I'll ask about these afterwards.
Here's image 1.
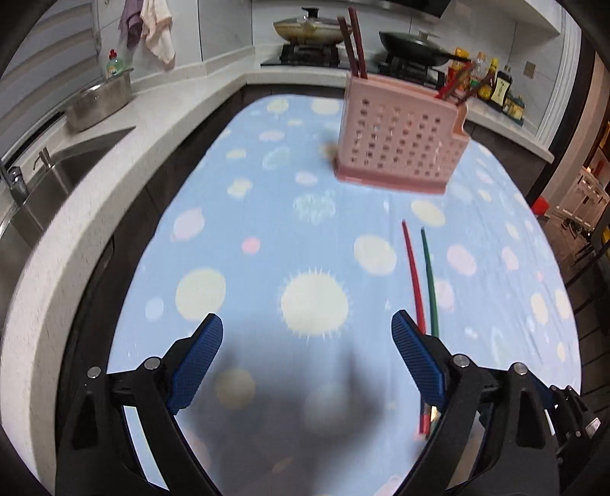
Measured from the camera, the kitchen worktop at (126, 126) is 13.4 inches away.
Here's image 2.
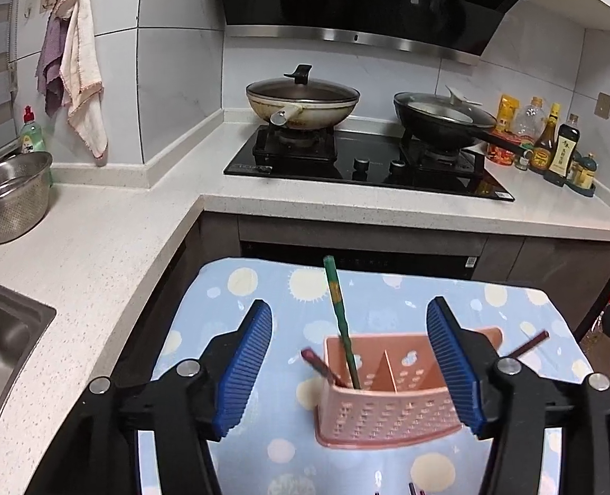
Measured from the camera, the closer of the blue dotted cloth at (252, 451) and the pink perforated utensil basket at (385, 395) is the pink perforated utensil basket.
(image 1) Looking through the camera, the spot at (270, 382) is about 6.5 inches away.
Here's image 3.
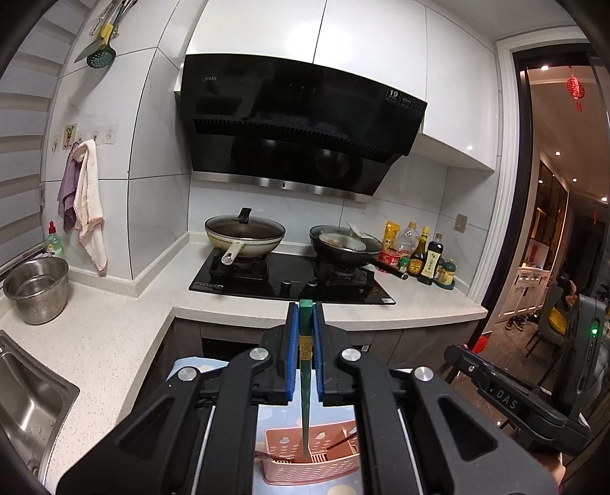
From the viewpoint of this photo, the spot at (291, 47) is 22.9 inches away.
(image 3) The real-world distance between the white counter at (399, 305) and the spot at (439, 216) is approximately 31.0 inches.
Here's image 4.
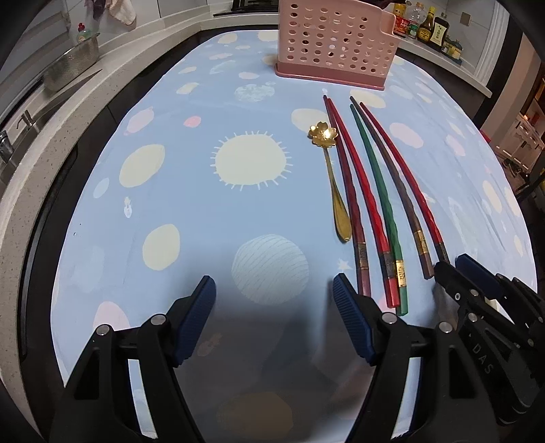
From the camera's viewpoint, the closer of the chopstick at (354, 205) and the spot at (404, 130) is the chopstick at (354, 205).
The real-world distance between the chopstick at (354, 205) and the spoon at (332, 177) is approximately 1.2 inches.
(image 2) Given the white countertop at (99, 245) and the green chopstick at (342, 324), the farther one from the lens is the white countertop.
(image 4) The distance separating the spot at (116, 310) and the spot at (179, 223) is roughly 3.4 inches.
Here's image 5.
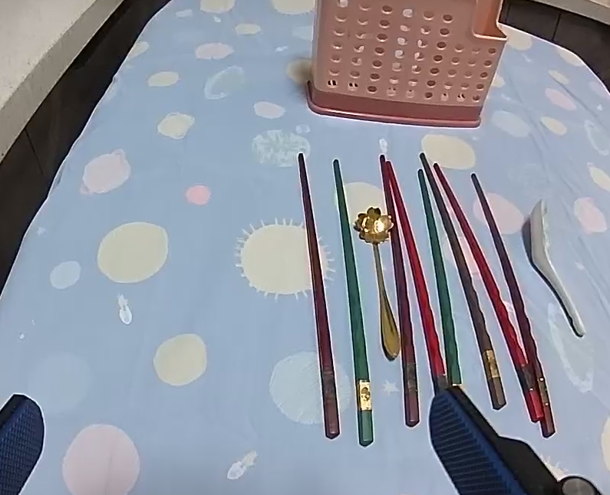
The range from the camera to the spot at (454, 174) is 16.3 inches.
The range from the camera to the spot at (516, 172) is 16.8 inches.
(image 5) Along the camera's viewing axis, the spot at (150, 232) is 13.2 inches out.
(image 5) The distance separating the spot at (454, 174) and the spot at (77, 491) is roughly 15.2 inches.
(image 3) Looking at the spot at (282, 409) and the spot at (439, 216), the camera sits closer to the spot at (282, 409).
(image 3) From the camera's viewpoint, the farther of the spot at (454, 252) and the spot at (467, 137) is the spot at (454, 252).
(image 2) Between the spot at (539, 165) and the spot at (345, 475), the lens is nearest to the spot at (345, 475).
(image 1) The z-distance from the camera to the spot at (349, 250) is 9.7 inches.
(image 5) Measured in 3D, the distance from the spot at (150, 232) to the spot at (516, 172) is 13.4 inches.
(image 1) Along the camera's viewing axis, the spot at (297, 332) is 7.5 inches out.
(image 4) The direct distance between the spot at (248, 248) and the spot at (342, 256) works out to 2.5 inches.
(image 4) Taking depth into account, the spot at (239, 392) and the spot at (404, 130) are 12.2 inches apart.
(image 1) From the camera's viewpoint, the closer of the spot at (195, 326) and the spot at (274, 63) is the spot at (195, 326).
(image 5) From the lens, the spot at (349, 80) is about 16.8 inches away.
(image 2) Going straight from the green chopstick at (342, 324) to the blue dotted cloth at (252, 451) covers 7.6 inches.
